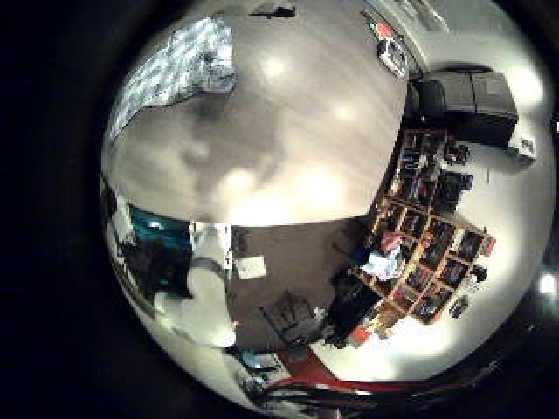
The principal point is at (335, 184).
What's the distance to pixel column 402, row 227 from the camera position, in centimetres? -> 183.8 centimetres
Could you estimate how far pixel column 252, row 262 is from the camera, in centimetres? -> 101.5 centimetres
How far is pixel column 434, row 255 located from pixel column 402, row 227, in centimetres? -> 63.8 centimetres
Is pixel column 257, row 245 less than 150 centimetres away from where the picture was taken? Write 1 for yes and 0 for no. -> 1
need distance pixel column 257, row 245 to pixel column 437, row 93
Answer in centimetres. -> 235.5 centimetres
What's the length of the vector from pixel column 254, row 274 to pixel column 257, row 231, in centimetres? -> 53.6 centimetres
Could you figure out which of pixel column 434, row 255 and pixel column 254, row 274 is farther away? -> pixel column 434, row 255
